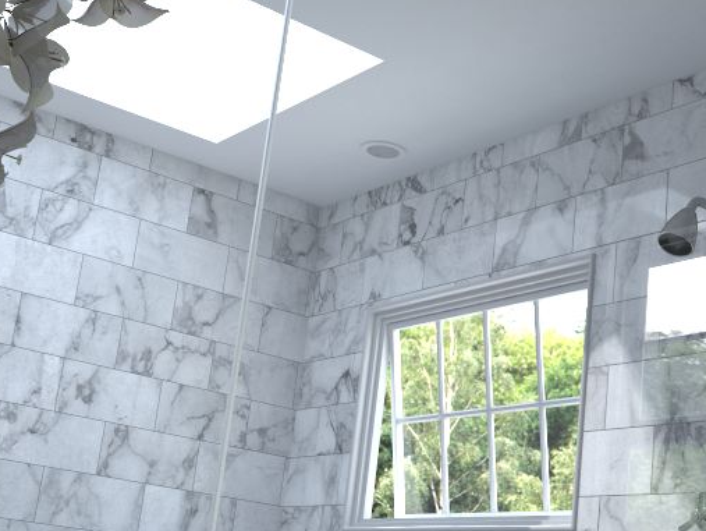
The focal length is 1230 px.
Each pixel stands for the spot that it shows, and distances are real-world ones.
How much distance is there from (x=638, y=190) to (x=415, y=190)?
1.15 metres

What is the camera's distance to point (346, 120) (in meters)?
6.12

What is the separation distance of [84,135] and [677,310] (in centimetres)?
300

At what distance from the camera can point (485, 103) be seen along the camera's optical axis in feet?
19.9

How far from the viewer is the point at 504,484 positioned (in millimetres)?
5218

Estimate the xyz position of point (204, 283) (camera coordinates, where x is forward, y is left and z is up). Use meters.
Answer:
(6.07, 0.72, -0.09)

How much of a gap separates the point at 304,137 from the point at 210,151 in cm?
49

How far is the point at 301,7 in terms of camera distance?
581 cm

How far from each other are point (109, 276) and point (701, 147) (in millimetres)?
2876

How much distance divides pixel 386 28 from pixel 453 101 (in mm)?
492

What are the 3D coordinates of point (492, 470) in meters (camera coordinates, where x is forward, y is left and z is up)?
(5.28, -0.60, -0.88)

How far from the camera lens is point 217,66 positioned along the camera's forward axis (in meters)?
6.47

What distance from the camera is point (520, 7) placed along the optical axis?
585 centimetres

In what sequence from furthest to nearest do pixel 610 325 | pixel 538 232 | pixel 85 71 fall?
pixel 85 71
pixel 538 232
pixel 610 325

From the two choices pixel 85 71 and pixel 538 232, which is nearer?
pixel 538 232

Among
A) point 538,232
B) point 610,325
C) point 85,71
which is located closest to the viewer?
point 610,325

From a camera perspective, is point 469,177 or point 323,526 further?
point 469,177

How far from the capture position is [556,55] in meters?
5.95

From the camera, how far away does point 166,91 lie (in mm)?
6295

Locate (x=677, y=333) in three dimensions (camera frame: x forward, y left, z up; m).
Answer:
(5.25, -1.40, -0.29)

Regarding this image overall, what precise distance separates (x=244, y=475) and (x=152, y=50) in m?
2.23

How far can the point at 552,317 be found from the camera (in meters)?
5.57

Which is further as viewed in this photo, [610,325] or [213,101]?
[213,101]
